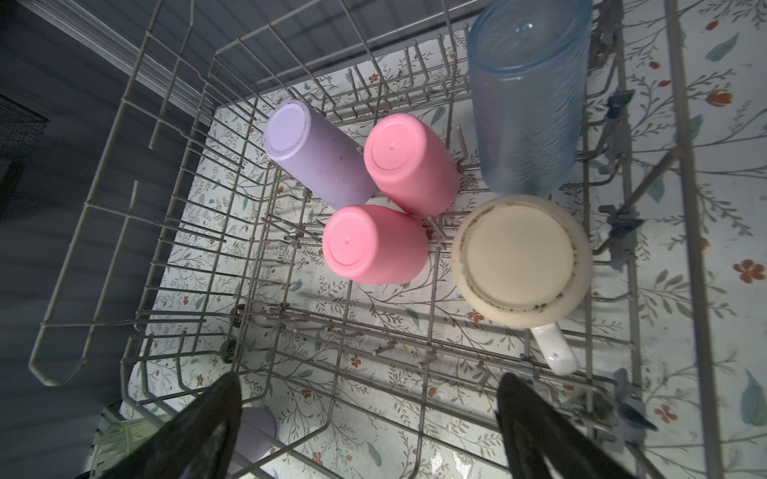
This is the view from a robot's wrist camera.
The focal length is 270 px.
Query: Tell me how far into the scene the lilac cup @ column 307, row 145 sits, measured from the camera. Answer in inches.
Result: 10.0 in
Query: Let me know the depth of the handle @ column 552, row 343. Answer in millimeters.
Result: 183 mm
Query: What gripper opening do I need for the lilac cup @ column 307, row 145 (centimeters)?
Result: 6.7 cm
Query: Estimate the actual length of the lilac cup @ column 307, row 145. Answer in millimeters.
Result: 141 mm
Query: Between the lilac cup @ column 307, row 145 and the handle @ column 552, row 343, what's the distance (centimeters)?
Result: 24.7 cm
